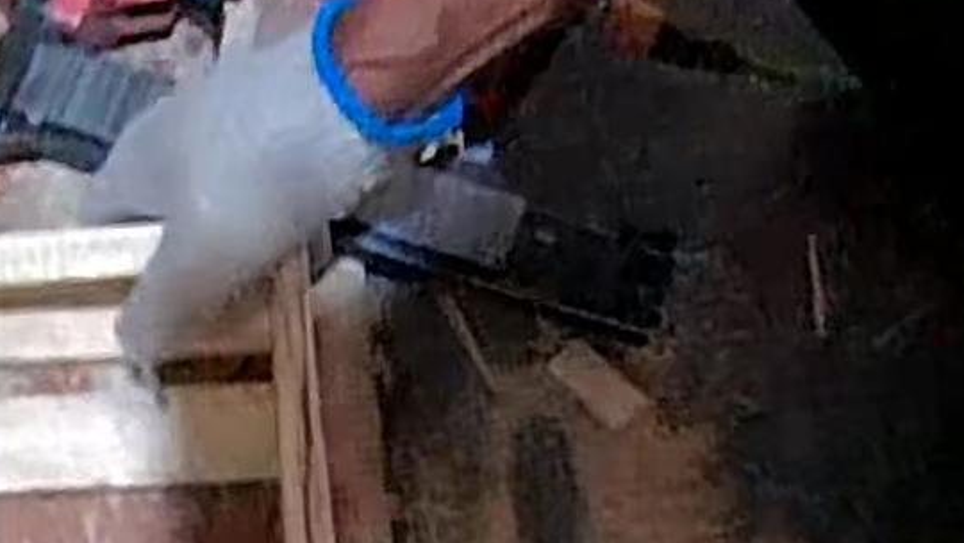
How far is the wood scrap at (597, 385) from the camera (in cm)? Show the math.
Edge pixels: (561, 347), (635, 421)
True span ≈ 4.3 cm
Span in the image = √((635 − 561)² + (421 − 347)²) = 105 px
Focal length ≈ 1420 px
Depth = focal length × true span ÷ span in the image = 1420 × 4.3 ÷ 105 = 58.2 cm
